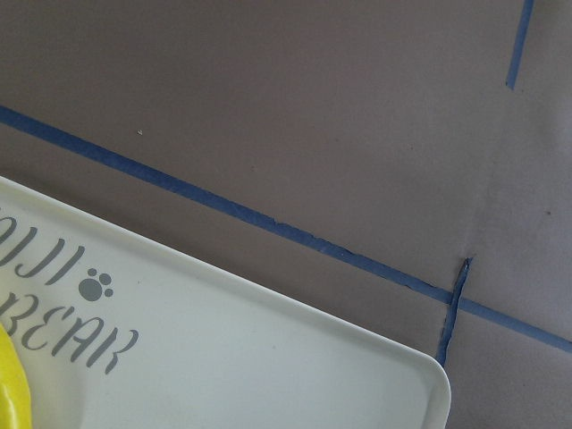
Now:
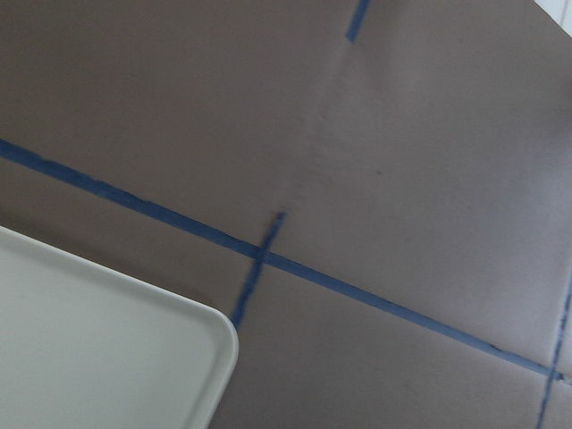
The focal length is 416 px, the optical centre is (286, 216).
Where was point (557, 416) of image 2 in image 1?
out of view
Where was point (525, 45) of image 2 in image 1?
out of view
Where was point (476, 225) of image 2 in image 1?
out of view
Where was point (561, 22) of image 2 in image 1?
out of view
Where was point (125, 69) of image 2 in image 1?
[277, 115]
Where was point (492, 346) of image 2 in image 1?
out of view
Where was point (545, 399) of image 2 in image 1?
out of view
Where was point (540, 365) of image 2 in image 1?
out of view
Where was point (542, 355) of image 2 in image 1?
out of view
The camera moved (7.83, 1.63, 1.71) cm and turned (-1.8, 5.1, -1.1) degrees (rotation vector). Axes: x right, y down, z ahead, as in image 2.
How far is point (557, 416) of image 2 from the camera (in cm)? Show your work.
Match in image 1: out of view, so can't triangulate
Depth by eye ≈ 44.5 cm
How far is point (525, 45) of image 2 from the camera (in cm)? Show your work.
Match in image 1: out of view, so can't triangulate
Depth by eye ≈ 45.6 cm
